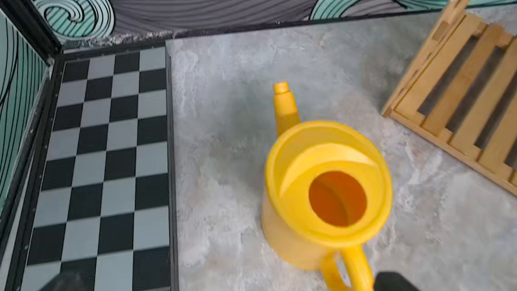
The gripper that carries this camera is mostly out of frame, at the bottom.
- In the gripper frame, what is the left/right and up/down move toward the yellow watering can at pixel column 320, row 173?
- Move 2.8 inches to the right and 2.2 inches down.
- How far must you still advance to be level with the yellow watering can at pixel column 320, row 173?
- About 5.0 inches, forward only.
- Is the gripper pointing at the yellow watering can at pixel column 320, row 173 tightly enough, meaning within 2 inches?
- nope
